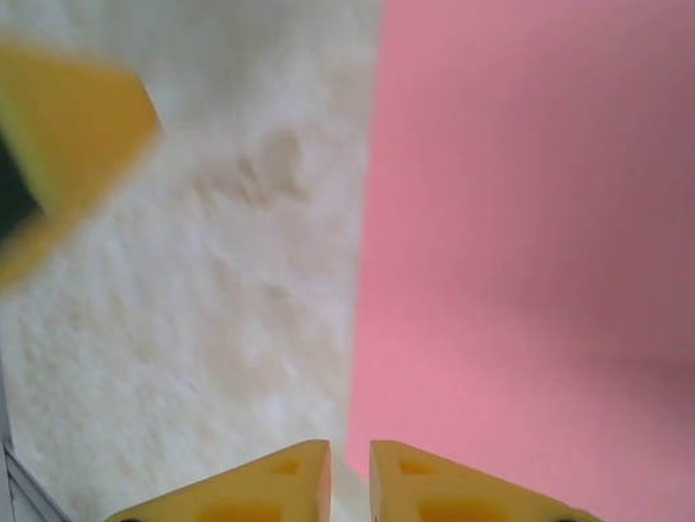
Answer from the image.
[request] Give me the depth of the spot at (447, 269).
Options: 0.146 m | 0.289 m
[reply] 0.146 m
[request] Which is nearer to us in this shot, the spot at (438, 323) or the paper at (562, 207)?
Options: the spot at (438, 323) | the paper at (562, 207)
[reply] the paper at (562, 207)
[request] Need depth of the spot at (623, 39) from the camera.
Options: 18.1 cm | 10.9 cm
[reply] 10.9 cm
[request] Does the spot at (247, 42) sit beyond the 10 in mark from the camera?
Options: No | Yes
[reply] No
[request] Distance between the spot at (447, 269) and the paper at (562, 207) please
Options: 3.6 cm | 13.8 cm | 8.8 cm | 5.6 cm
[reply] 3.6 cm
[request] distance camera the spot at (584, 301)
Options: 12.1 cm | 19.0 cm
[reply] 12.1 cm
